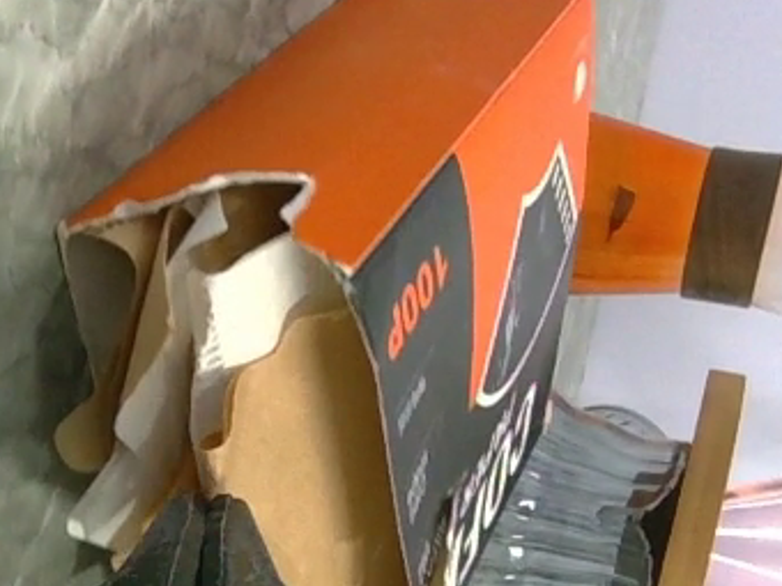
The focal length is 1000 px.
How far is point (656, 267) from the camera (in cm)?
44.0
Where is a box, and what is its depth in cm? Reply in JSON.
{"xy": [318, 263], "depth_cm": 14.8}
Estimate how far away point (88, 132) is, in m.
0.160
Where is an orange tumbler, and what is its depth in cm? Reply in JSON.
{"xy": [704, 217], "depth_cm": 42.3}
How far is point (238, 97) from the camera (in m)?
0.189
